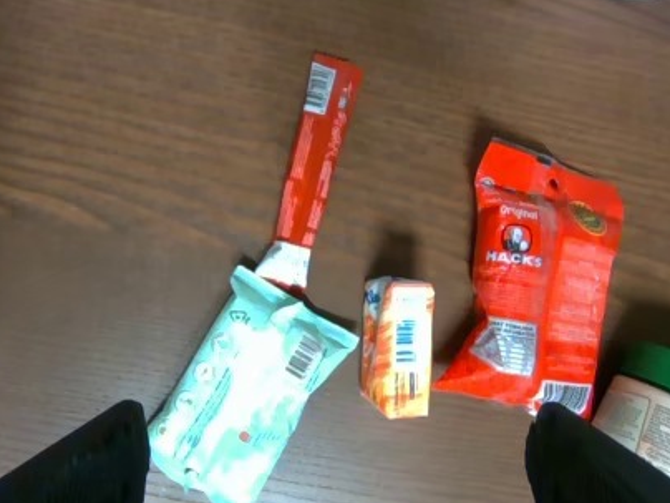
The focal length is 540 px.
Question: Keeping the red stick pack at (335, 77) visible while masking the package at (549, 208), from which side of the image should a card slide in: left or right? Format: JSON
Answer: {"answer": "right"}

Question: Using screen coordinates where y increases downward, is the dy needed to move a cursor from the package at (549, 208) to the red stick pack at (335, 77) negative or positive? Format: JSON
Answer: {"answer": "negative"}

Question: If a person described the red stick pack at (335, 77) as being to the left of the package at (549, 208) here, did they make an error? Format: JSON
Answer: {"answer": "no"}

